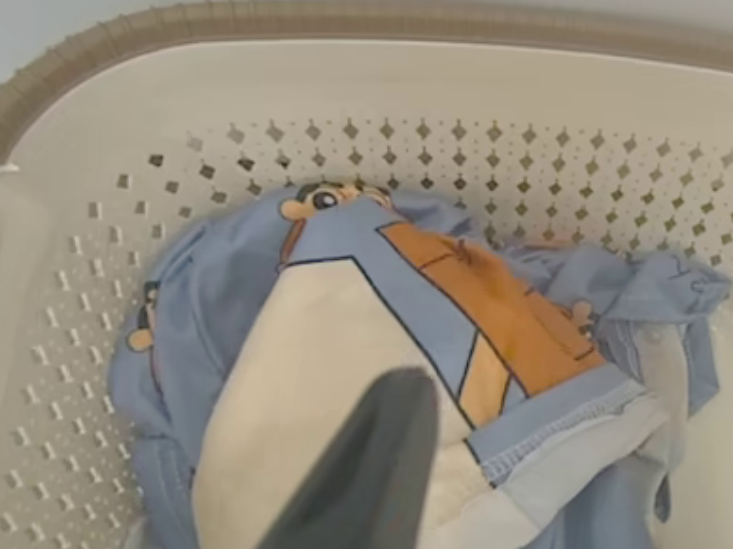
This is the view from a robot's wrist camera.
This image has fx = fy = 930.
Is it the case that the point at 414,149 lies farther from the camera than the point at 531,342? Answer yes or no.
Yes
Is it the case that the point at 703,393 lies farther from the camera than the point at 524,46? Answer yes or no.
Yes
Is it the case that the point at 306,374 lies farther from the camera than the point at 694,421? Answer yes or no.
No
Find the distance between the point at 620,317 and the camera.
0.332m
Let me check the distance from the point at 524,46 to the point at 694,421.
0.167m
